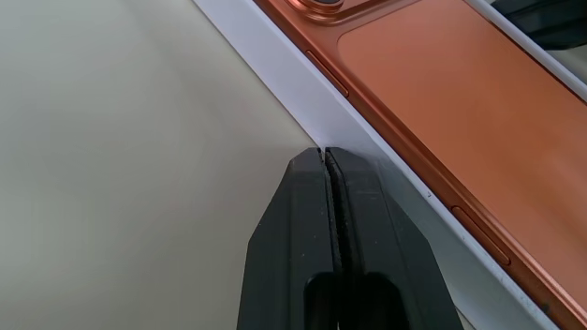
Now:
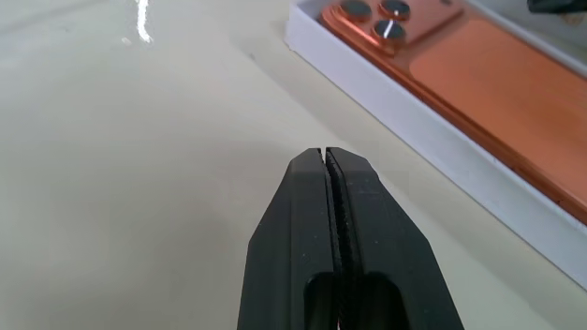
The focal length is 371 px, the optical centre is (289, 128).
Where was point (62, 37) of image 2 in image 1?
out of view
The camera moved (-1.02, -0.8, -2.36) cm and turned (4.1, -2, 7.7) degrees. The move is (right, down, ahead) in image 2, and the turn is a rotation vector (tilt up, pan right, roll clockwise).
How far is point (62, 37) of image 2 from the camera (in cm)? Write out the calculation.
Same point in image 1: out of view, so can't triangulate
Depth ≈ 15.7 cm
